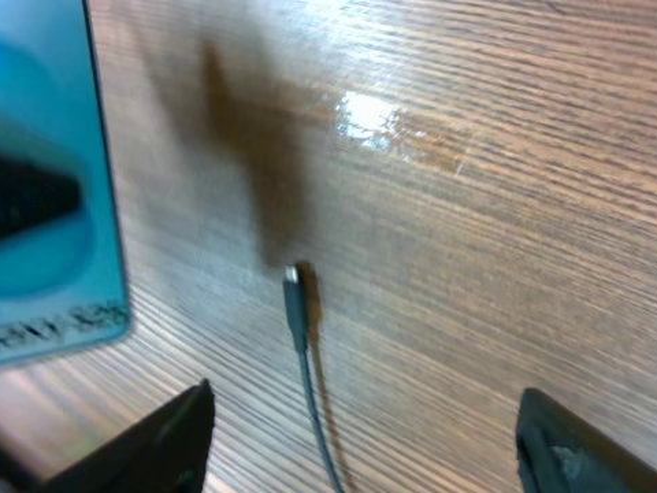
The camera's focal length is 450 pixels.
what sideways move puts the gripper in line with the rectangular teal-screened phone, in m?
0.117 metres left.
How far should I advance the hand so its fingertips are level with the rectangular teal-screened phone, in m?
0.059 metres.
